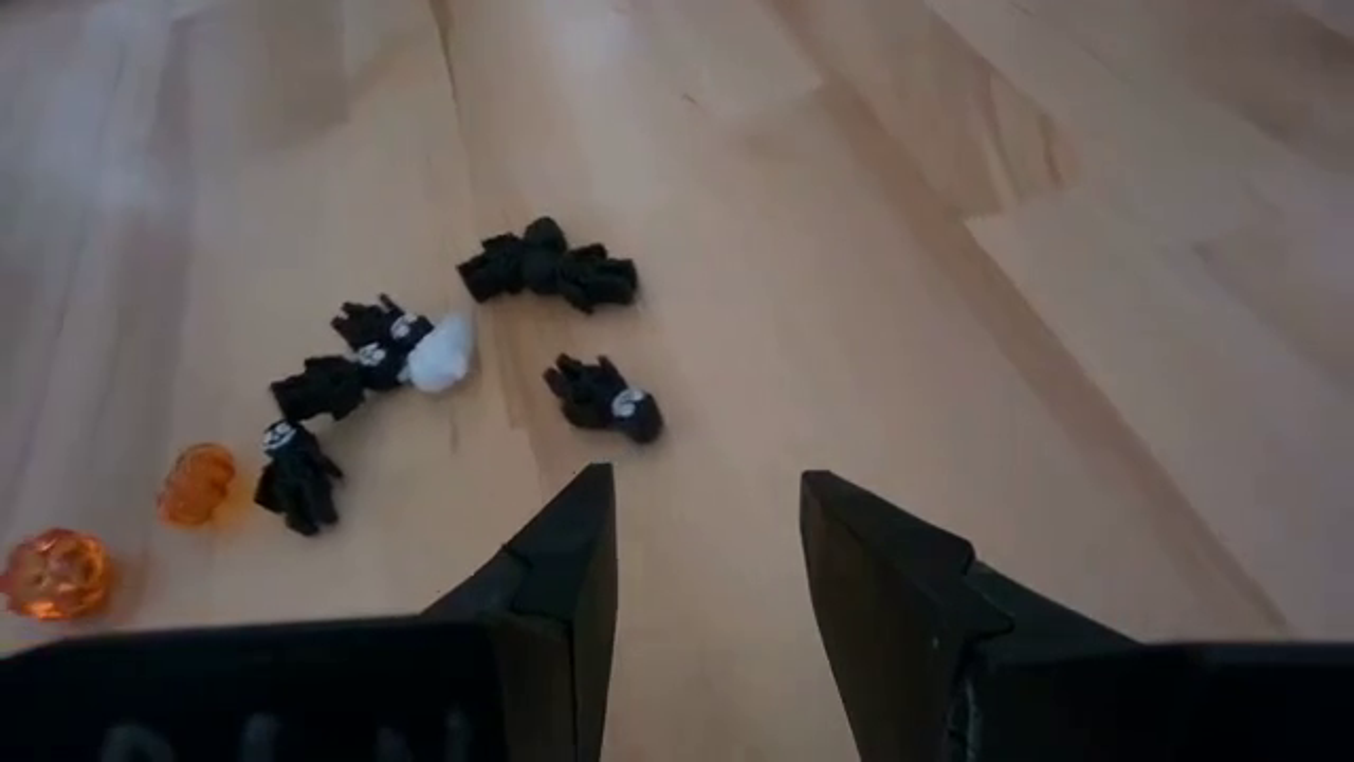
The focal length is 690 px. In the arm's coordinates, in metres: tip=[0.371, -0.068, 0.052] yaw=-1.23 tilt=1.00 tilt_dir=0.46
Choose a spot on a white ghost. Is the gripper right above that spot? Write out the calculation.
White ghost: pixel (438, 358)
Going straight down, the gripper lands at: (774, 610)
Error right in the image ≈ -0.086 m
Error up in the image ≈ 0.071 m
Image right, in the arm's axes = (cos(yaw), sin(yaw)) = (cos(-1.23), sin(-1.23)) = (0.334, -0.942)
Image up, in the arm's axes = (-sin(yaw), cos(yaw)) = (0.942, 0.334)
Move = error right · image right + error up · image up = -0.086 · (0.334, -0.942) + 0.071 · (0.942, 0.334) = (0.038, 0.105) m
Goal = tip + move = (0.371, -0.068) + (0.038, 0.105) = (0.409, 0.037) m
Length of the move = √(0.038² + 0.105²) = 0.112 m
Lined up (within 0.02 m)? 0.112 ≥ 0.02, so no
